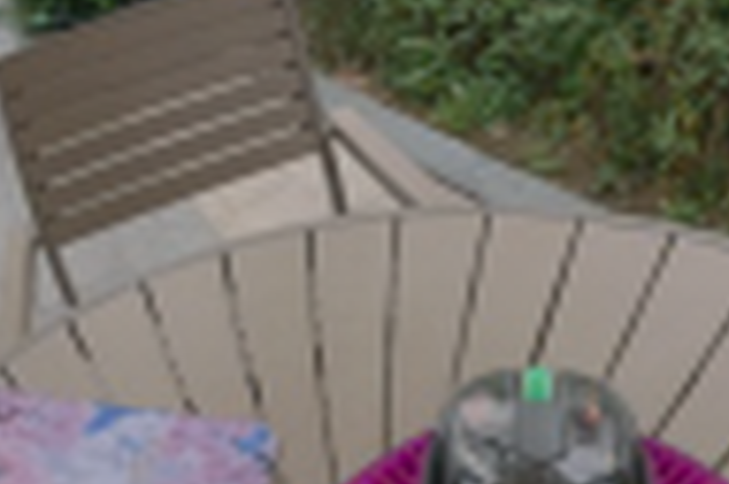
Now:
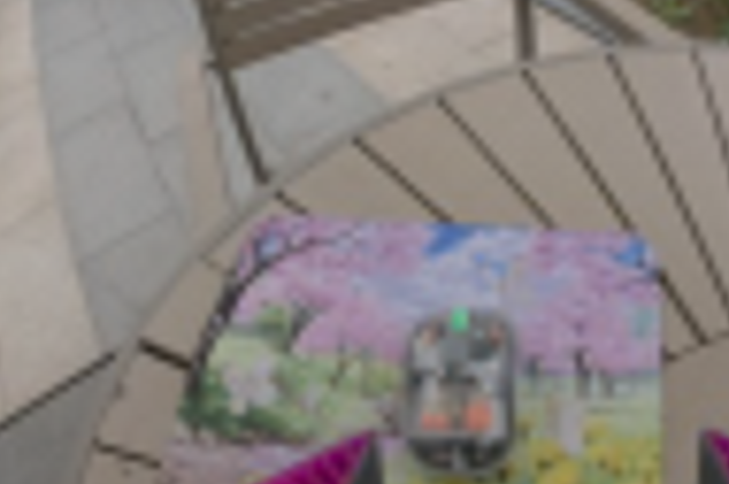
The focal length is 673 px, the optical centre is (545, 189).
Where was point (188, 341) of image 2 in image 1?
out of view
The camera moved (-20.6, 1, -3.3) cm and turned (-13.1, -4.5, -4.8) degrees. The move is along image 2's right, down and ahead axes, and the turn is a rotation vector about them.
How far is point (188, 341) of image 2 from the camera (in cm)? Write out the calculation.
Match in image 1: out of view, so can't triangulate
Depth ≈ 36.2 cm
